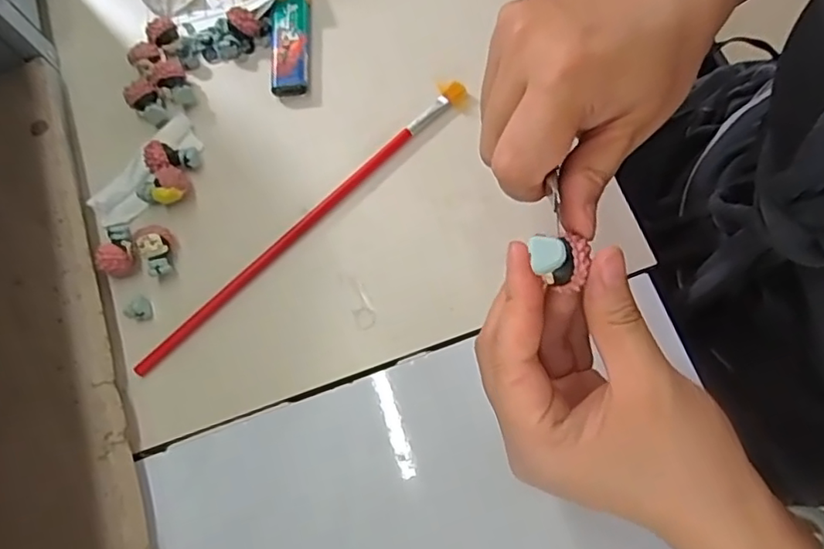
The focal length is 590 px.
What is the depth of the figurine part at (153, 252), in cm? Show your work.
Opposite edges: (153, 225), (153, 276)
True size parallel to the image plane ≈ 2.9 cm
Apparent size = 276 - 225 = 51 px
Distance = focal length · true size / apparent size = 590 · 2.9 / 51 = 33.5 cm
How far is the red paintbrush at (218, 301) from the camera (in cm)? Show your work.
Opposite edges: (134, 366), (463, 86)
True size parallel to the image plane ≈ 25.0 cm
Apparent size = √((463 - 134)² + (366 - 86)²) = 432 px
Distance = focal length · true size / apparent size = 590 · 25.0 / 432 = 34.1 cm
